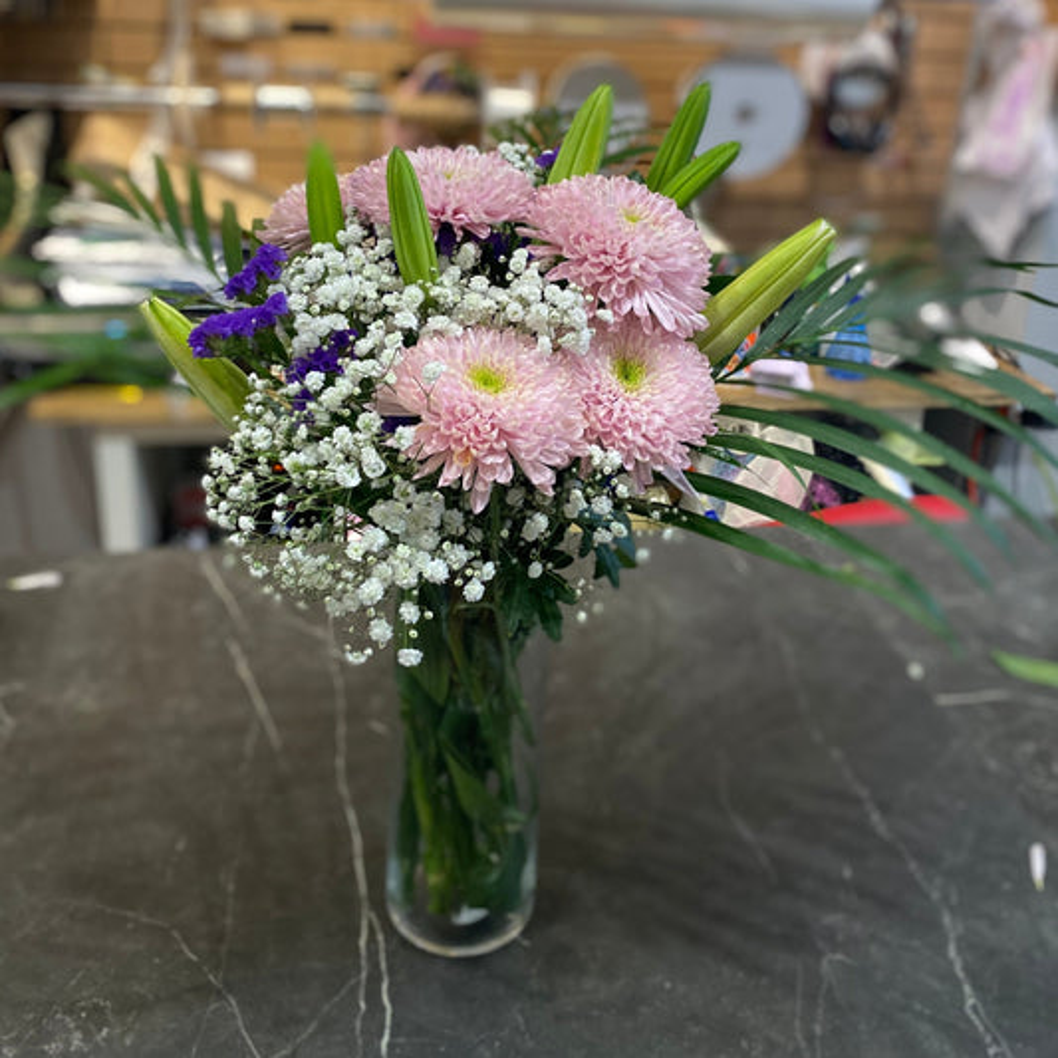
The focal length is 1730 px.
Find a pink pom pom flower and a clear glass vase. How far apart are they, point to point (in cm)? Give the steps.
Pink pom pom flower: at (489, 411), depth ~ 91.2 cm
Clear glass vase: at (461, 783), depth ~ 112.8 cm
Difference across the image ~ 22.9 cm
Depth difference = 112.8 - 91.2 = 21.6 cm
Total distance = sqrt(difference across the image**2 + depth difference**2) = sqrt(22.9**2 + 21.6**2) = 31.5 cm
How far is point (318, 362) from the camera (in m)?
0.954
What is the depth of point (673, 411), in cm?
94.4
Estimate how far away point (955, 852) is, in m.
1.315
